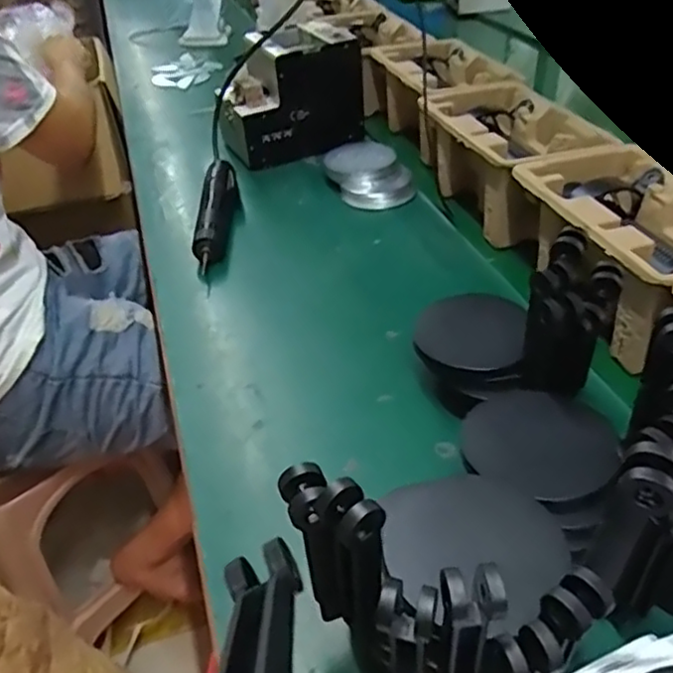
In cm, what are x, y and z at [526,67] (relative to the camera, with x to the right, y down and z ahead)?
(46.1, -65.4, 156.8)

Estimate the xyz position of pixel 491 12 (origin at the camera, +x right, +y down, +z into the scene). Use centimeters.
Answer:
(35.9, -75.0, 149.4)

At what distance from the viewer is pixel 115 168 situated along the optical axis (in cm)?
105.8

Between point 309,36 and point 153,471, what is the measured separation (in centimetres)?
64.9

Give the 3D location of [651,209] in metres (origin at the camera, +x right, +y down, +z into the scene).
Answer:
(0.292, -0.117, 0.598)

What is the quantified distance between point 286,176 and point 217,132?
0.121 metres

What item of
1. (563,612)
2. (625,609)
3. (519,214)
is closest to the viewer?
(563,612)

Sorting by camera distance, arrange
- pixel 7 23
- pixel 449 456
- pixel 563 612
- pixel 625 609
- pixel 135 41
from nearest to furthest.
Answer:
pixel 563 612 < pixel 625 609 < pixel 449 456 < pixel 7 23 < pixel 135 41

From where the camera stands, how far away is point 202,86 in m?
1.172

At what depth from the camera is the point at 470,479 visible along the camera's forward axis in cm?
39.3

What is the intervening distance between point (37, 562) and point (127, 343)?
0.406 metres

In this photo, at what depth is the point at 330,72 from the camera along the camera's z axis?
854mm

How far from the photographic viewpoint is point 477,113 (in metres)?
0.787

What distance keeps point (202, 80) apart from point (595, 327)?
0.986 metres

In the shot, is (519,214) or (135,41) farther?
(135,41)

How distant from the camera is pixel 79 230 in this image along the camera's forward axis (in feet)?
3.633

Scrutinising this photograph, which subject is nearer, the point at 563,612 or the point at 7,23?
the point at 563,612

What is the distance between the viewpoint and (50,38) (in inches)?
39.25

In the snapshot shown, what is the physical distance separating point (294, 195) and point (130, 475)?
769 millimetres

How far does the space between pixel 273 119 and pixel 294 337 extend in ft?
1.323

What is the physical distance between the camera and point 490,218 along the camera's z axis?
2.336 ft

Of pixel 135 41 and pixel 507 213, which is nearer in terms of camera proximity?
pixel 507 213

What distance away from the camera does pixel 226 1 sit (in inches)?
55.74
